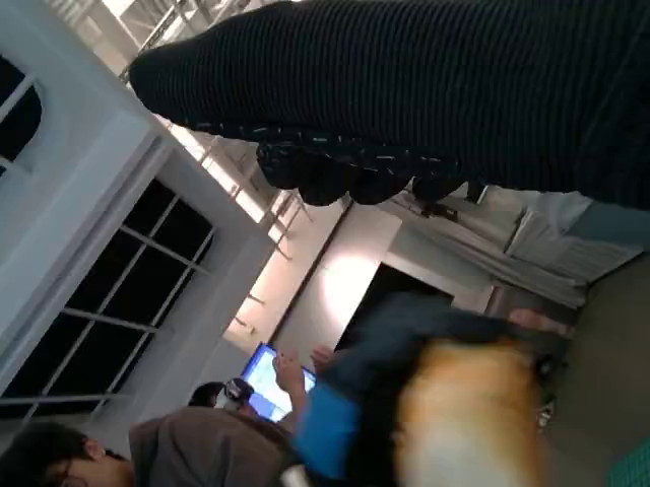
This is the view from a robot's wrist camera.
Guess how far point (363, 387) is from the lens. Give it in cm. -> 15.1 centimeters
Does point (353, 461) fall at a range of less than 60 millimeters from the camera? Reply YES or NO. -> NO
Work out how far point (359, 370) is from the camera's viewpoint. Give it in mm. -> 152 millimeters
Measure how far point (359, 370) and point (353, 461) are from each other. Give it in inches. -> 1.3 inches
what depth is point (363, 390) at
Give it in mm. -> 151 millimeters
